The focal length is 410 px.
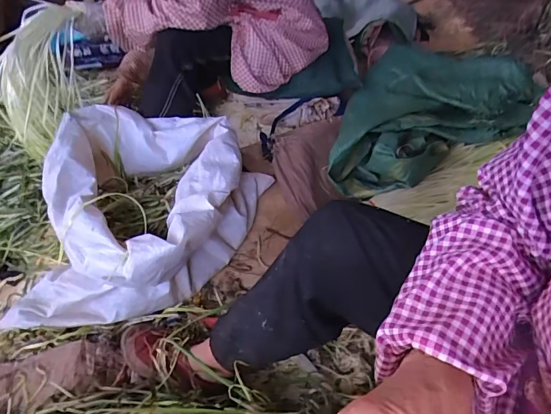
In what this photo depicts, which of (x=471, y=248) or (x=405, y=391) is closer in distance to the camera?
(x=405, y=391)

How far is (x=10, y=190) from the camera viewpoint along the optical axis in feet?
3.639

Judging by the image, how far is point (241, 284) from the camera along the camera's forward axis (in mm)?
875

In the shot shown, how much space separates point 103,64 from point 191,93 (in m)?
1.044

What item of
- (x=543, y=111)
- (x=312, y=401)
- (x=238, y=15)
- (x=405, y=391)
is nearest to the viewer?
(x=405, y=391)

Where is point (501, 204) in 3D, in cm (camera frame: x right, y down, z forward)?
(18.7, -0.2, 33.4)

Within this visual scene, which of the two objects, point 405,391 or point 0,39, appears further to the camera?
point 0,39

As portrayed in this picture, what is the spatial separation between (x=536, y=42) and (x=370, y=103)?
77.7 centimetres

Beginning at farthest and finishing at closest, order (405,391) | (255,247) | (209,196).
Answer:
(255,247) > (209,196) > (405,391)

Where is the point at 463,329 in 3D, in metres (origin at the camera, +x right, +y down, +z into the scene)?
(0.127, 0.082, 0.274)

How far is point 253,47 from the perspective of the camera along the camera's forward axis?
1011mm

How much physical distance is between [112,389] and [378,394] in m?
0.602

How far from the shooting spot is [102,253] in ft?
2.378

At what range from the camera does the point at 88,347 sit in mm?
767

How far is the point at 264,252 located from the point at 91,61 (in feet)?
4.485

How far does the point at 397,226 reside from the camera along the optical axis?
46.5cm

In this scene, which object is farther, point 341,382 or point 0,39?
point 0,39

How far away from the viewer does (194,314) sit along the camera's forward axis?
813 millimetres

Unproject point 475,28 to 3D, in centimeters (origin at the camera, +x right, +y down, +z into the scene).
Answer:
(82.0, -72.9, 165.9)

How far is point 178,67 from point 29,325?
0.627 m

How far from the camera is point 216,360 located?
651 mm

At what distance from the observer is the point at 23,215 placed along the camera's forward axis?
109.1 centimetres

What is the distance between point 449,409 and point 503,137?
0.896m
